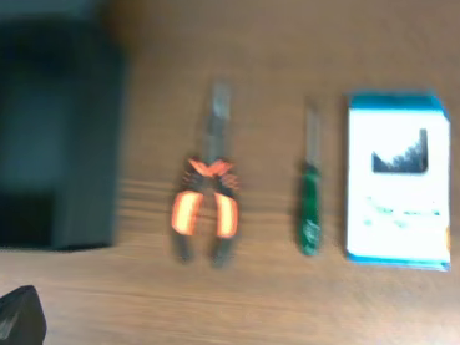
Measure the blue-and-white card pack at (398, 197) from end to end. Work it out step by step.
Actual span ≈ 14.5 cm
Endpoints: (398, 94), (398, 264)
Apparent span = 264 - 94 = 170 px
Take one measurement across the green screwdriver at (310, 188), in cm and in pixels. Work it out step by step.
Actual span ≈ 13.4 cm
Endpoints: (310, 103), (310, 254)
Apparent span = 254 - 103 = 151 px
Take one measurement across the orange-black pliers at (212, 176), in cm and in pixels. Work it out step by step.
Actual span ≈ 4.6 cm
Endpoints: (183, 176), (234, 176)
Apparent span = 234 - 183 = 51 px
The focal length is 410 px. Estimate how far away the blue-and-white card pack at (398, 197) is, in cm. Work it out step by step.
Distance from the camera = focal length * actual span / apparent span = 410 * 14.5 / 170 = 35.0 cm
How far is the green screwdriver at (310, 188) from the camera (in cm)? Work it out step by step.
Distance from the camera = focal length * actual span / apparent span = 410 * 13.4 / 151 = 36.4 cm
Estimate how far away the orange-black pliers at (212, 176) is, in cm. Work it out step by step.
Distance from the camera = focal length * actual span / apparent span = 410 * 4.6 / 51 = 37.0 cm
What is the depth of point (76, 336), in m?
0.360
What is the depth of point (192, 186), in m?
0.360
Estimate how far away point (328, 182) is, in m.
0.357
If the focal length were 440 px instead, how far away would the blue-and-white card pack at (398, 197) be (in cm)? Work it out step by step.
Distance from the camera = focal length * actual span / apparent span = 440 * 14.5 / 170 = 37.5 cm
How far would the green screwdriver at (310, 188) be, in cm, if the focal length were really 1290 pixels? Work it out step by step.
Distance from the camera = focal length * actual span / apparent span = 1290 * 13.4 / 151 = 114.5 cm
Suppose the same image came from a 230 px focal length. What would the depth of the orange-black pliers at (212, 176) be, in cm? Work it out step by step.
Distance from the camera = focal length * actual span / apparent span = 230 * 4.6 / 51 = 20.7 cm
